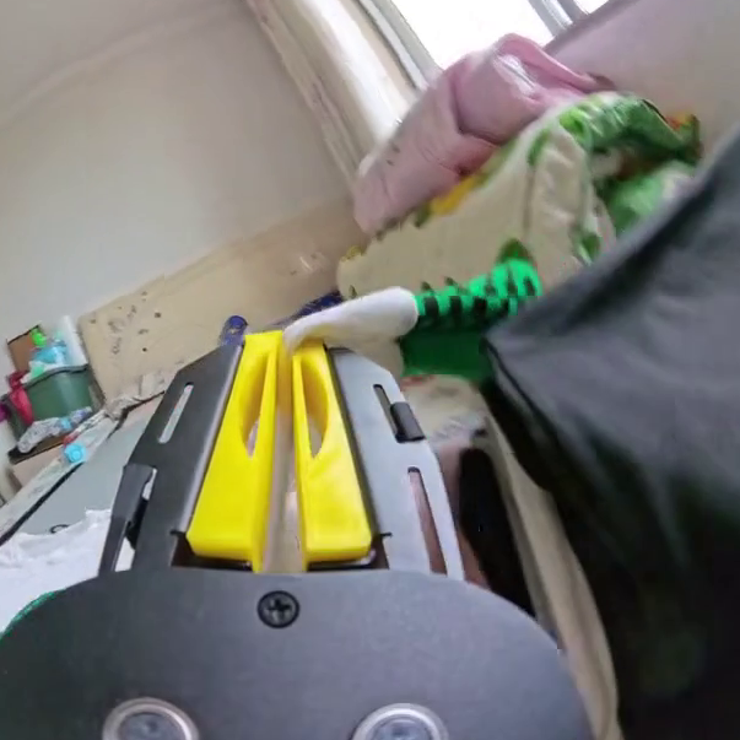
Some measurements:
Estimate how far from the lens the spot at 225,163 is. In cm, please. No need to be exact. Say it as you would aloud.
Two hundred seventy-eight centimetres.
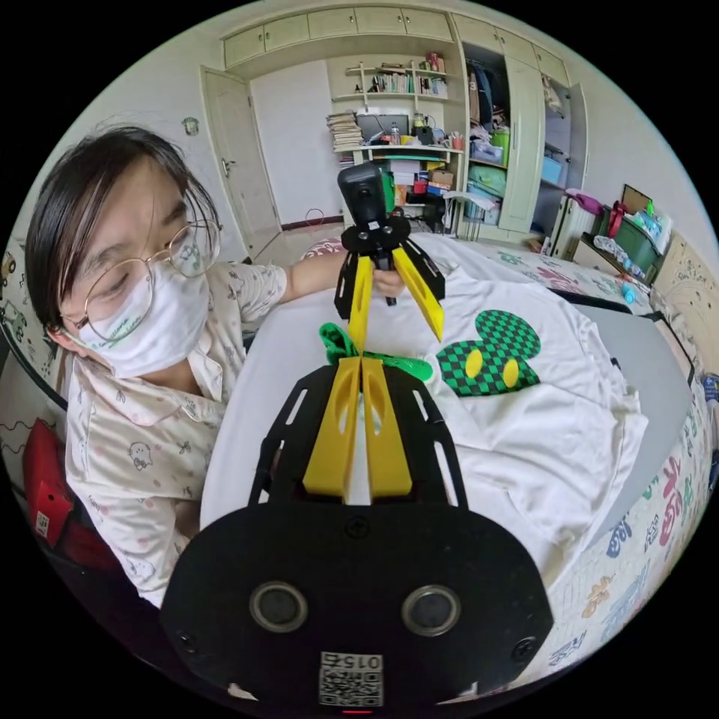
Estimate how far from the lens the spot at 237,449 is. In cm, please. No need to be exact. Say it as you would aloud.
Thirty-nine centimetres.
